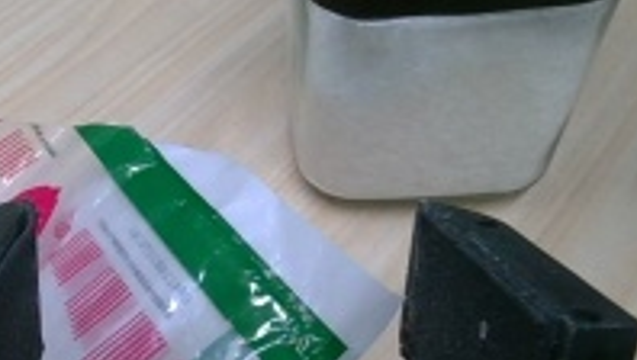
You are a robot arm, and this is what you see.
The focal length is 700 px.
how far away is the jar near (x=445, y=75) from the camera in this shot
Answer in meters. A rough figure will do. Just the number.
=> 0.18
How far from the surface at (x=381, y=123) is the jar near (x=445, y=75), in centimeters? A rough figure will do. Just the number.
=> 2
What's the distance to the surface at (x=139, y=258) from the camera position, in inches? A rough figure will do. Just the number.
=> 5
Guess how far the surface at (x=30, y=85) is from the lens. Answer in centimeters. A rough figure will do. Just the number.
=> 25
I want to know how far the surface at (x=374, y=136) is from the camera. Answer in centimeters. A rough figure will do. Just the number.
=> 19
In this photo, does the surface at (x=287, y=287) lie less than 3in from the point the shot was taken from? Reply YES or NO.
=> NO
